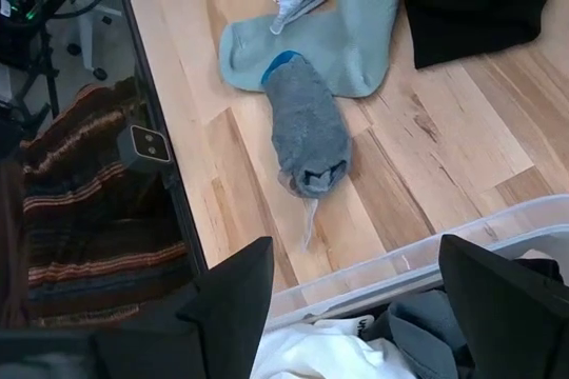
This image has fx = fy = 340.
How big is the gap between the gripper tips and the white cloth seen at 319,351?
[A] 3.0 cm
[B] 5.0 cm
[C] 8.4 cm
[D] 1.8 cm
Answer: C
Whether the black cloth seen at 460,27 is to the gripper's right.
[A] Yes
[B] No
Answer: A
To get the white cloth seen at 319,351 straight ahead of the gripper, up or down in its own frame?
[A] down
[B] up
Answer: A
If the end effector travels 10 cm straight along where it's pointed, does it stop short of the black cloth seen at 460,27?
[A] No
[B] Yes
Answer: B
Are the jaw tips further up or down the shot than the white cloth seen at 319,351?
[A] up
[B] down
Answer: A
